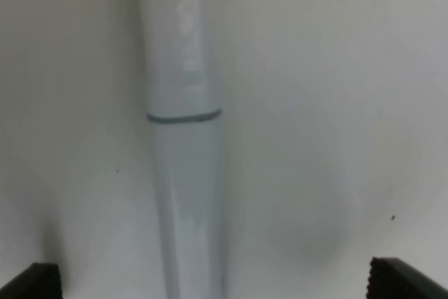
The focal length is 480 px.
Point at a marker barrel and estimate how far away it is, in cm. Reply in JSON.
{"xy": [184, 166], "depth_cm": 10.7}
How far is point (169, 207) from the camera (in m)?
0.112
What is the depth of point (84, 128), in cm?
10.4
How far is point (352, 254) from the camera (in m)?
0.123
